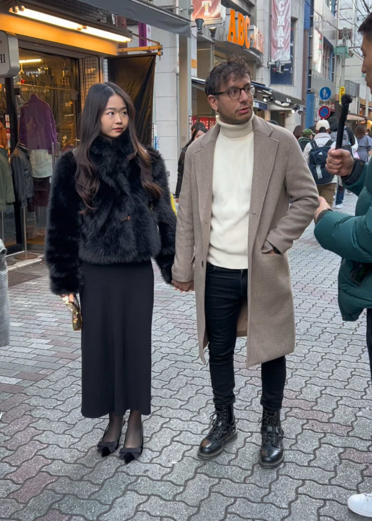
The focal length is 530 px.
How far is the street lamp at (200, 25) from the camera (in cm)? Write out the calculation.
Edge pixels: (199, 18), (199, 34)
Real size ~ 40.1 cm
Size in the image = 34 - 18 = 16 px
Distance = focal length * real size / size in the image = 530 * 40.1 / 16 = 1328.3 cm
